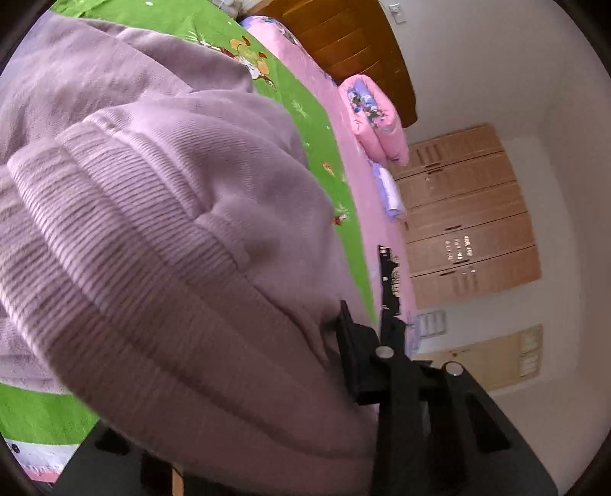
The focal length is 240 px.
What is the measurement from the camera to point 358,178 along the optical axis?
102.6 cm

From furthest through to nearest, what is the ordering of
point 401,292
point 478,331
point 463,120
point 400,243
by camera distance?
point 478,331
point 463,120
point 400,243
point 401,292

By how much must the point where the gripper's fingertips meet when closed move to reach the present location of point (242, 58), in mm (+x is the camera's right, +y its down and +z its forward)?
(-88, -309, 110)

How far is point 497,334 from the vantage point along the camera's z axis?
7.207 feet

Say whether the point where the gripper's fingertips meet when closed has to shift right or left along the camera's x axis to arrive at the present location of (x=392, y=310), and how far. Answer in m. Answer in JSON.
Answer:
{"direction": "right", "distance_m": 0.375}

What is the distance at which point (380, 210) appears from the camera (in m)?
1.309

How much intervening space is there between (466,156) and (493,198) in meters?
0.604

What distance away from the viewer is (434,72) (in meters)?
1.392

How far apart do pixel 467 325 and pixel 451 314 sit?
0.300 m

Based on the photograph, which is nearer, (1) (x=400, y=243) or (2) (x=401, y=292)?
(2) (x=401, y=292)

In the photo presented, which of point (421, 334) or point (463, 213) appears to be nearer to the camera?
point (463, 213)

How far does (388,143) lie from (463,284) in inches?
71.78

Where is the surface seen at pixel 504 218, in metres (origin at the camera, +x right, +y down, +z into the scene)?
(2.245, -0.384, 1.929)

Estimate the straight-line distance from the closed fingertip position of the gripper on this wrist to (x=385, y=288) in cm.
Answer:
87.9

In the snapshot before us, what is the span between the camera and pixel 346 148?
993 mm

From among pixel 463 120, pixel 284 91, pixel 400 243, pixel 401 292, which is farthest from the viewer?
pixel 463 120

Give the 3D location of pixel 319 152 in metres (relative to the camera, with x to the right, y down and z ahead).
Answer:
(0.026, -0.178, 0.394)

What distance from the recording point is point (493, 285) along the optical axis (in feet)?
6.526

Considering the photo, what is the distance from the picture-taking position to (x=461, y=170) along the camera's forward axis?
2.218 m

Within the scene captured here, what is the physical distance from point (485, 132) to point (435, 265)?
1.853 metres

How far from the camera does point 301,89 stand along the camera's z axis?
16.30 inches

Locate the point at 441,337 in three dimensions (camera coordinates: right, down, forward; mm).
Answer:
(1855, 1160, 2664)

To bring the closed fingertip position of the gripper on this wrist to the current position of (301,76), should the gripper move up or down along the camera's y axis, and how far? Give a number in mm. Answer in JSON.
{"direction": "up", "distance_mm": 773}

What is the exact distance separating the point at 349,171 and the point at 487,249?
218.3cm

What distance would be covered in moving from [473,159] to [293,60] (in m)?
2.485

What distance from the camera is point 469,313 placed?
2.448m

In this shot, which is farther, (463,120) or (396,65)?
(463,120)
